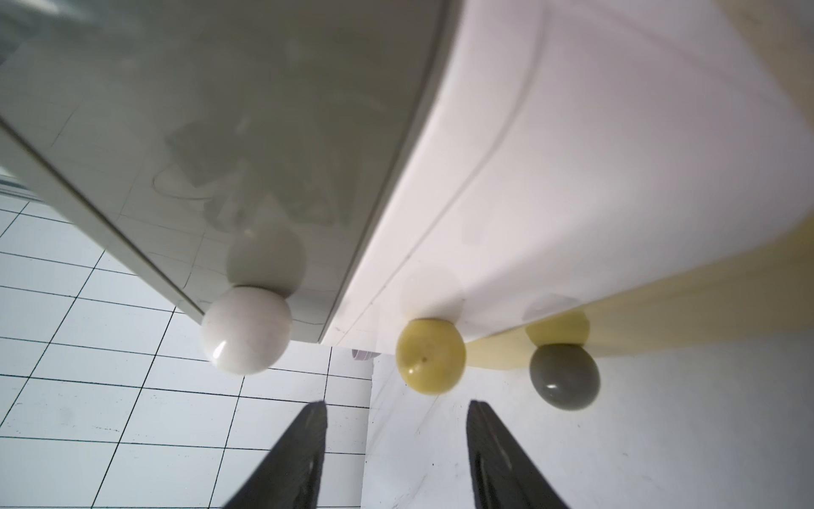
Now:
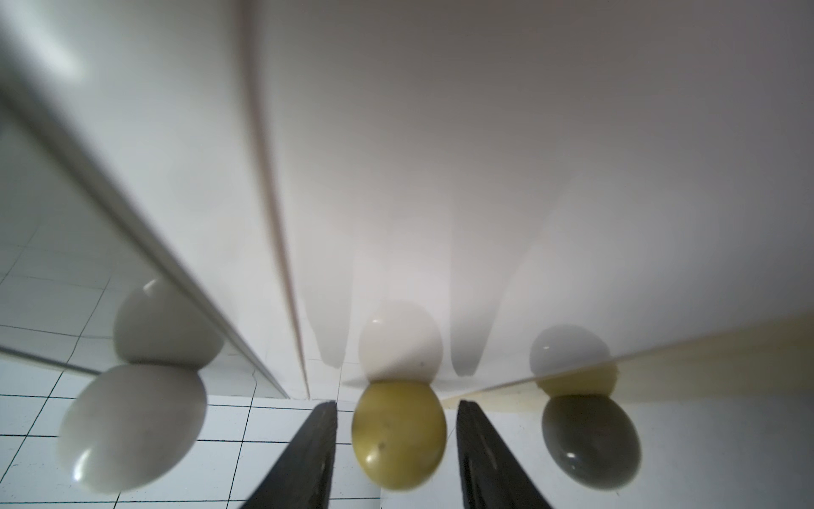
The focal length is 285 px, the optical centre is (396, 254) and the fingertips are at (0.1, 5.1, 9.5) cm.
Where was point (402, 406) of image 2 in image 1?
[439, 335]
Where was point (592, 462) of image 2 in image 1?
[565, 391]
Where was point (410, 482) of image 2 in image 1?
[441, 388]
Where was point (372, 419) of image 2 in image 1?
[418, 342]
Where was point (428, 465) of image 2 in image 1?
[454, 377]
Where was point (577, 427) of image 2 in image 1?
[556, 366]
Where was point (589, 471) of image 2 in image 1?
[562, 397]
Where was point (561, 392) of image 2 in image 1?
[546, 341]
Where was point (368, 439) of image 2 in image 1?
[413, 356]
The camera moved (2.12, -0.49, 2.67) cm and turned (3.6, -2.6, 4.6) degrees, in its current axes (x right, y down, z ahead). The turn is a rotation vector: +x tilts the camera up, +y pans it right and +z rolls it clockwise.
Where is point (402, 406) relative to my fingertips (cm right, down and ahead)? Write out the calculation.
Match in image 1: (439, 335)
Lens distortion: small
Without the rotation = (439, 335) rotated by (-3.6, 2.6, -4.6) degrees = (461, 351)
Parallax in x = 461 − 402 = 59 px
Pixels from centre = 461 − 396 = 65 px
Depth = (focal length × move right − pixels from centre × move ahead) / parallax = (285 × 2.12 − 65 × 2.67) / 59 = (604.2 − 173.55) / 59 = 430.65 / 59 = 7.3 cm
Right of the camera ≈ 0.2 cm
Down from the camera ≈ 3.6 cm
From the fingertips = (right, down, depth) − fingertips = (0.2, 3.6, 7.3) − (0.1, 5.1, 9.5) = (0.1, -1.5, -2.2) cm
Between the fingers? no
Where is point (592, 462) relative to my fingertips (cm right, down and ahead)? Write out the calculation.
Match in image 1: (565, 391)
Lens distortion: small
Without the rotation = (565, 391) rotated by (-3.6, 2.6, -4.6) degrees = (601, 403)
Parallax in y = 403 − 462 = -59 px
Pixels from centre = 403 − 254 = 149 px
Depth = (focal length × move down − pixels from centre × move ahead) / parallax = (285 × (-0.49) − 149 × 2.67) / (-59) = (-139.65 − 397.83) / (-59) = -537.48 / (-59) = 9.1 cm
Right of the camera ≈ 6.3 cm
Down from the camera ≈ 6.2 cm
From the fingertips = (right, down, depth) − fingertips = (6.3, 6.2, 9.1) − (0.1, 5.1, 9.5) = (6.2, 1.1, -0.4) cm
Between the fingers? no
